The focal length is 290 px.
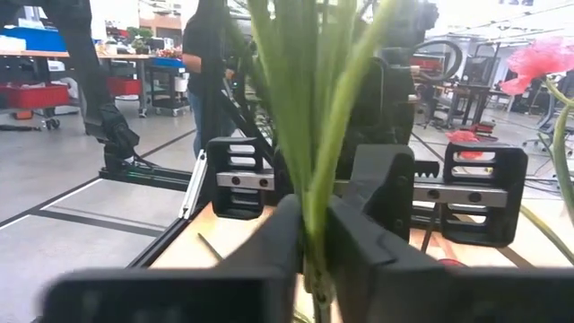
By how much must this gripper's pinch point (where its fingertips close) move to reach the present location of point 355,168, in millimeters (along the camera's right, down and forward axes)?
(27, -14, 48)

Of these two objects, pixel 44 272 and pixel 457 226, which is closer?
pixel 457 226

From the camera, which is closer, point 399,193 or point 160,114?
point 399,193

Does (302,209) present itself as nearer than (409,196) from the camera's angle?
Yes

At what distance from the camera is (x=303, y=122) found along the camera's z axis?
8.5cm

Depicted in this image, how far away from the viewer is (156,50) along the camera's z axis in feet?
13.804

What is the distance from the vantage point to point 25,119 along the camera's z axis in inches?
136.30

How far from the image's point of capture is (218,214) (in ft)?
0.664

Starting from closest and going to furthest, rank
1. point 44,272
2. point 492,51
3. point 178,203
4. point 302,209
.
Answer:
1. point 302,209
2. point 44,272
3. point 178,203
4. point 492,51

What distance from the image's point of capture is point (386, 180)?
14.7 cm

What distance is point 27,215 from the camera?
1.870 m

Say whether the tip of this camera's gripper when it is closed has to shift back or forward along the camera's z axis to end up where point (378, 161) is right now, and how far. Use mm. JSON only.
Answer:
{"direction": "forward", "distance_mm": 44}

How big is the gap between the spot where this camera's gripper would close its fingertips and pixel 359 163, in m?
0.058

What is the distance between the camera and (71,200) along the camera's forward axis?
2.096 m

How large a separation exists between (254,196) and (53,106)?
4072 mm

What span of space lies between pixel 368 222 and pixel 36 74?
14.212ft

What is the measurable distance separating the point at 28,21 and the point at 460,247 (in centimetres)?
405.9

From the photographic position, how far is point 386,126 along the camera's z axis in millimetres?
189

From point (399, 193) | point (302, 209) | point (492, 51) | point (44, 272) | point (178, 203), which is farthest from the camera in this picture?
point (492, 51)

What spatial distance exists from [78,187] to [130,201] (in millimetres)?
510

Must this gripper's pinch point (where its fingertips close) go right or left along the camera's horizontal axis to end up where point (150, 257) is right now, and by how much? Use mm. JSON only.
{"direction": "left", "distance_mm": 217}

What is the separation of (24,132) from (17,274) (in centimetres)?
283.8

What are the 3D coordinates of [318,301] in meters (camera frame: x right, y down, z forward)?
(0.011, 0.047, 0.095)

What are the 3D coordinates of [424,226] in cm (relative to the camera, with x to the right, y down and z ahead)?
(28.0, 13.5, 58.9)

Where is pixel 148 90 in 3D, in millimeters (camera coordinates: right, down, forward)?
(-2091, -1057, 4409)

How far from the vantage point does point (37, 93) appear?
311.6 cm

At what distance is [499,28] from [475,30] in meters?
0.294
